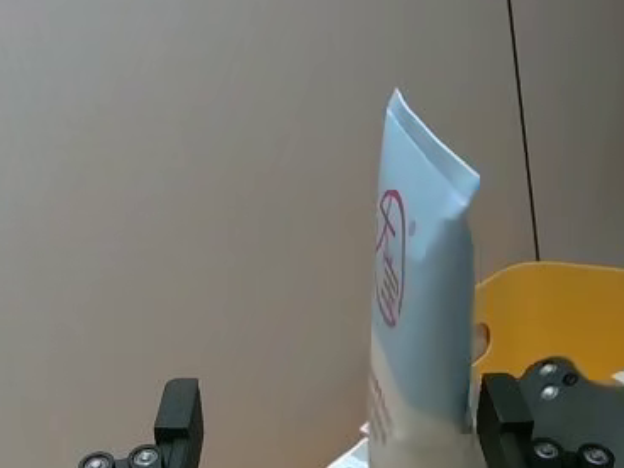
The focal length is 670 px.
Query: How much distance separates the camera from the spot at pixel x=141, y=412, in inches?
Result: 13.8
Query: Give the depth of the spot at pixel x=73, y=216 relative to the camera. Give it in inches.
Result: 12.5
Query: Looking at this photo, what's the depth of the spot at pixel x=72, y=321, in inches?
Result: 12.6
